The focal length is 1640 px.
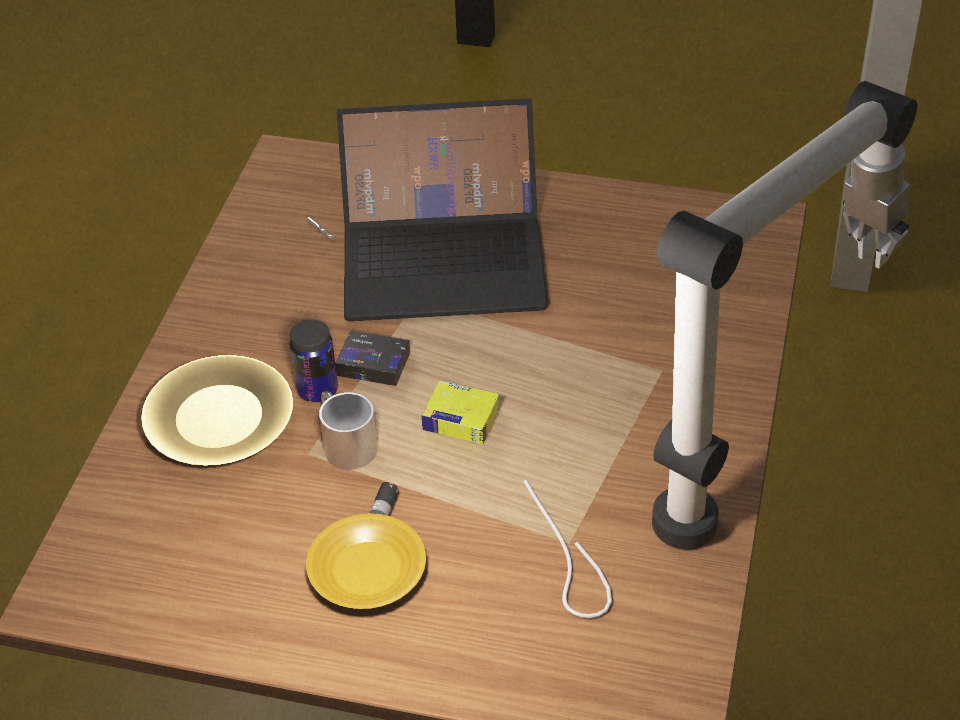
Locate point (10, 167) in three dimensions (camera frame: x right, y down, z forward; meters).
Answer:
(-1.226, -0.503, 4.290)

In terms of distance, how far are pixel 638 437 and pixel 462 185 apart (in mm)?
554

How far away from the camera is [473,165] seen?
260.4 cm

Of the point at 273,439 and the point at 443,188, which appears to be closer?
the point at 273,439

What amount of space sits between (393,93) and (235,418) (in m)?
2.28

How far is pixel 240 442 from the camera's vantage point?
2.31m

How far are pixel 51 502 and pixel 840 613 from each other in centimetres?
164.4

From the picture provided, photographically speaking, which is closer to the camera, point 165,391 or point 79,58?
point 165,391

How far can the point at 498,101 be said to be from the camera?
2588 mm

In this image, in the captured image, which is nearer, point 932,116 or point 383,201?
point 383,201

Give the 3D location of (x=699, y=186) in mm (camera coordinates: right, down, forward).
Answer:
(555, -439, 4152)

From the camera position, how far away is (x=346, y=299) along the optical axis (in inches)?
98.41

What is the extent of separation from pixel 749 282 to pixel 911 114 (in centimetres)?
47.4

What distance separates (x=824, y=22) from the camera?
15.258 ft

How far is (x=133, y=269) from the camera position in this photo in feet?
13.10

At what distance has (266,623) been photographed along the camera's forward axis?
2092mm

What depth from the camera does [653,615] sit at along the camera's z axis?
208.3cm
